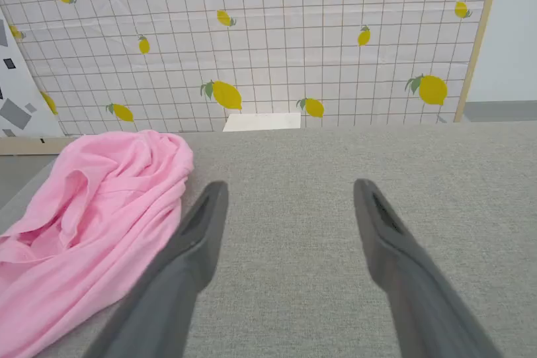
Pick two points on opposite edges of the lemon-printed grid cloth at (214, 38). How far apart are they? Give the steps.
True size ≈ 121.8 cm
Endpoints: (14, 38), (474, 38)
Size in the image = 474 - 14 = 460 px
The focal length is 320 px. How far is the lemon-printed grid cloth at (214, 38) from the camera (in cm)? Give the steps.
Depth = focal length · true size / size in the image = 320 · 121.8 / 460 = 84.7 cm
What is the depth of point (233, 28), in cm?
82.7
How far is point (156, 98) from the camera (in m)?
0.95
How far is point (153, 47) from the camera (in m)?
0.87
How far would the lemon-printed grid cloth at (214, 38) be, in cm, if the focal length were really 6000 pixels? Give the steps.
Depth = focal length · true size / size in the image = 6000 · 121.8 / 460 = 1588.7 cm
